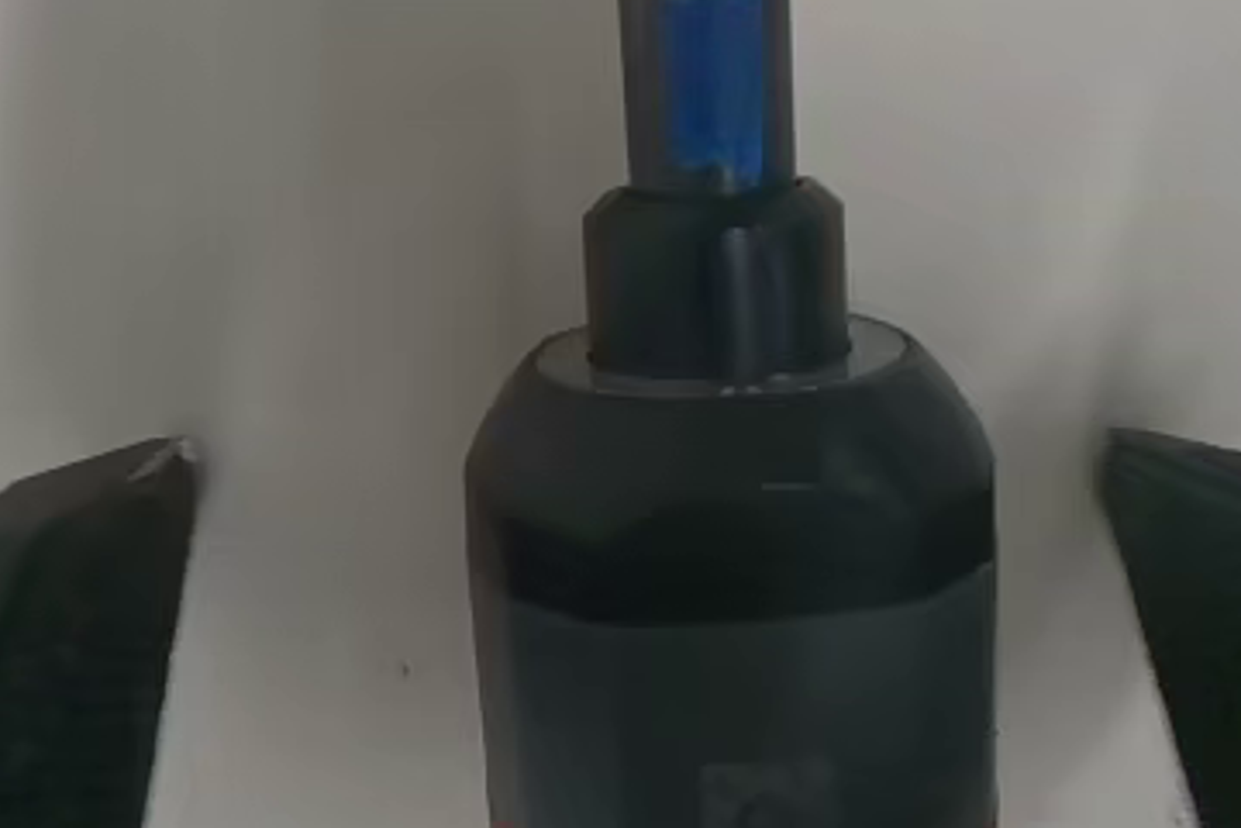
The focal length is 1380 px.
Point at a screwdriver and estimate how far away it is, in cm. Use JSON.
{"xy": [732, 664], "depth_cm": 7.6}
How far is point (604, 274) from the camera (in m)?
0.084
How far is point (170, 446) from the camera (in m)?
0.098
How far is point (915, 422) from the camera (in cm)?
8.0
